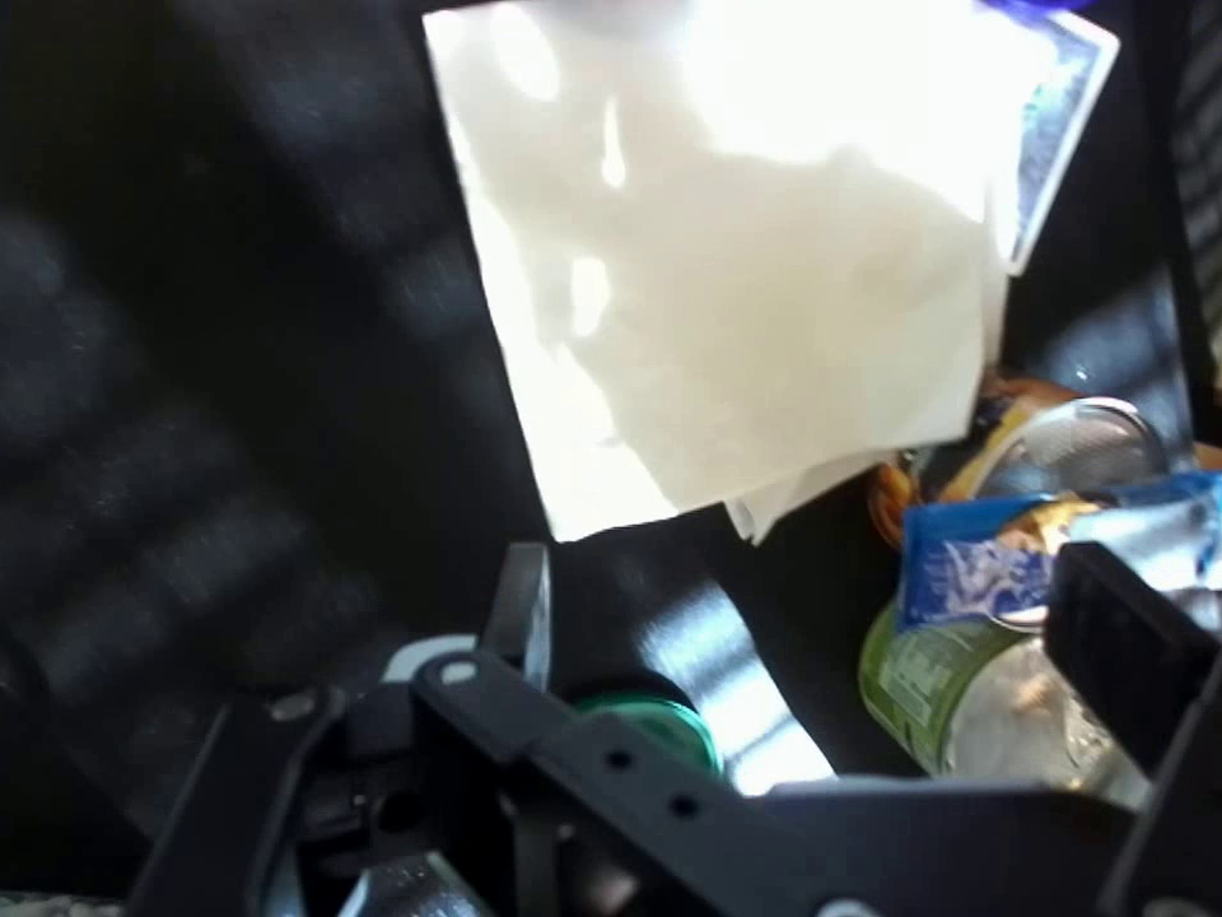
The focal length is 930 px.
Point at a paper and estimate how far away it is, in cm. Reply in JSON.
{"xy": [727, 157], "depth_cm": 30.4}
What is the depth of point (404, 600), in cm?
33.0
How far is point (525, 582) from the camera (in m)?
0.141
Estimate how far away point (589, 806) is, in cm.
8.5
